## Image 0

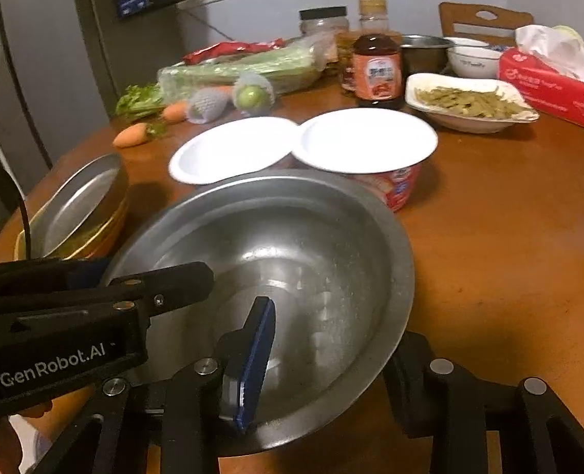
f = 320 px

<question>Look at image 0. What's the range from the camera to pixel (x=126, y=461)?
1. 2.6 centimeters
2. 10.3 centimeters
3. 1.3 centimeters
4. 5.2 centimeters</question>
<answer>4. 5.2 centimeters</answer>
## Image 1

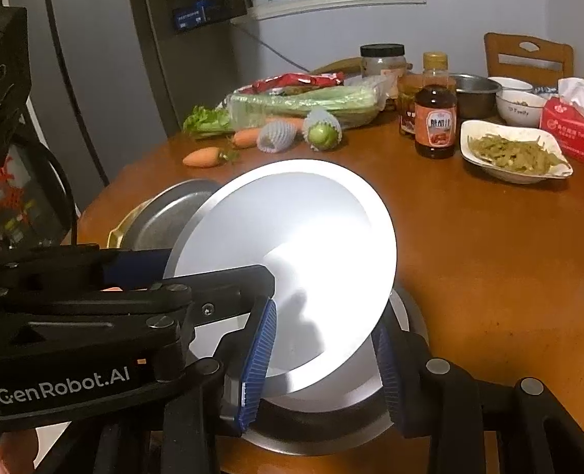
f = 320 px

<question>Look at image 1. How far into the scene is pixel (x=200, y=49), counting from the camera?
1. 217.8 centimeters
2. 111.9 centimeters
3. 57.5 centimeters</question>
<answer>2. 111.9 centimeters</answer>
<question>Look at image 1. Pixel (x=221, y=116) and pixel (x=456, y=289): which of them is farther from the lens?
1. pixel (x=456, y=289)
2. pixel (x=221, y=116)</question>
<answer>2. pixel (x=221, y=116)</answer>
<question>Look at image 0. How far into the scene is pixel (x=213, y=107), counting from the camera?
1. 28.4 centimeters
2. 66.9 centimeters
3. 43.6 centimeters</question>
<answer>3. 43.6 centimeters</answer>
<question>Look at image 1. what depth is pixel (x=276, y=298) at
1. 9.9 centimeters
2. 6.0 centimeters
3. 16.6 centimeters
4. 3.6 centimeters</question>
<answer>3. 16.6 centimeters</answer>
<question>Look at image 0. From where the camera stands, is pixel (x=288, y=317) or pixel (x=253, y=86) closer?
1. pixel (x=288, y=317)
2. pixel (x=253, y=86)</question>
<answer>1. pixel (x=288, y=317)</answer>
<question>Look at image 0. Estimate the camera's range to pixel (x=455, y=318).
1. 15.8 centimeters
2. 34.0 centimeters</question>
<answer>1. 15.8 centimeters</answer>
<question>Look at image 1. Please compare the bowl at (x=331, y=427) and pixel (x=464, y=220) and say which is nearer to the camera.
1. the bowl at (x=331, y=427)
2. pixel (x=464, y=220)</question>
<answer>1. the bowl at (x=331, y=427)</answer>
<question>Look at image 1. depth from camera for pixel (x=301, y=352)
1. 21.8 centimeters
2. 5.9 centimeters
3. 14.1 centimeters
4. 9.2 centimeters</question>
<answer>3. 14.1 centimeters</answer>
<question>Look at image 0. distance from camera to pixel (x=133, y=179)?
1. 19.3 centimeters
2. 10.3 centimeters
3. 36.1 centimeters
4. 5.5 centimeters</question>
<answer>3. 36.1 centimeters</answer>
